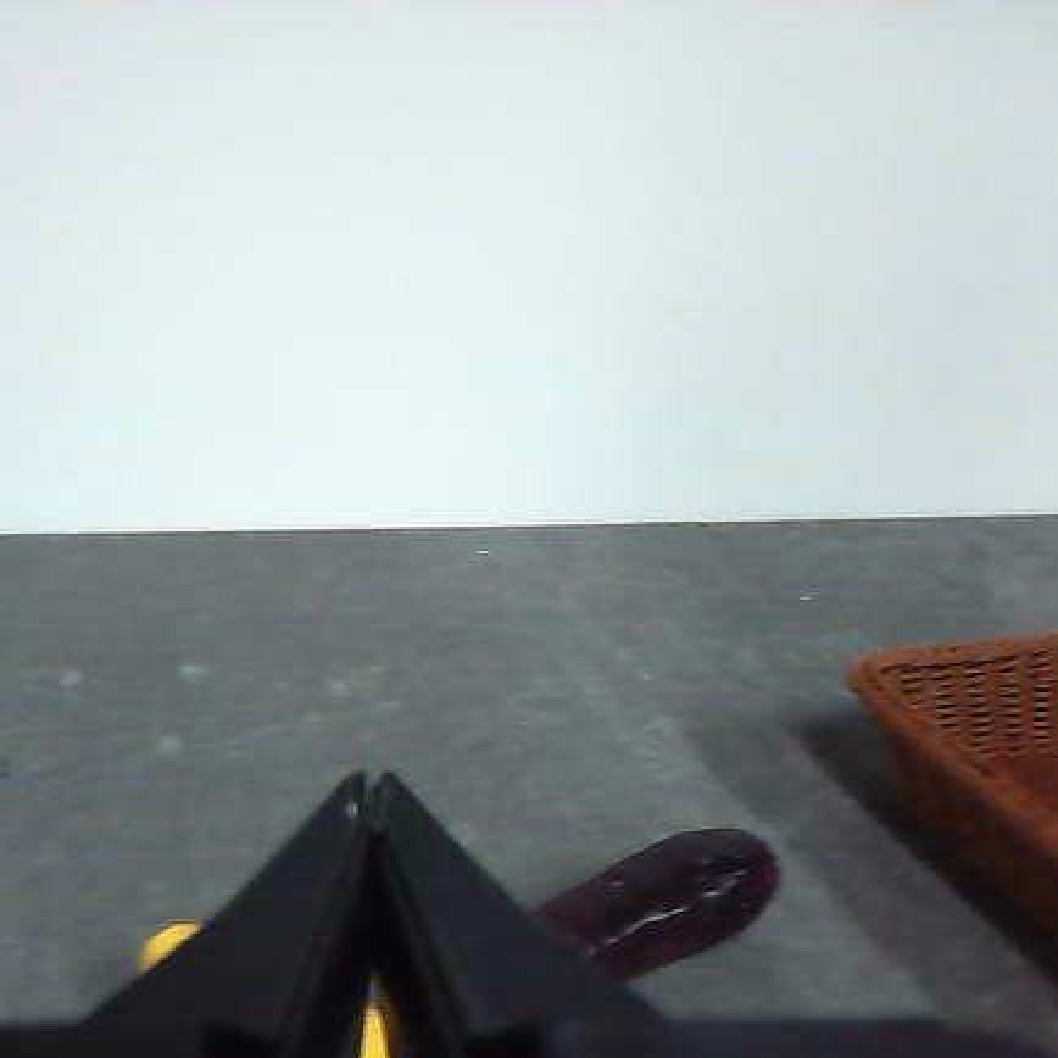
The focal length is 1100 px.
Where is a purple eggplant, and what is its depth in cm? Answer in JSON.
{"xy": [674, 900], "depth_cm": 42.2}
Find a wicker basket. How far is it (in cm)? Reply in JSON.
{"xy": [1010, 730], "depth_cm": 57.9}
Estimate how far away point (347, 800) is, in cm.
12.2
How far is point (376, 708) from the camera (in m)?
0.585
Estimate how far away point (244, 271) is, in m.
0.715
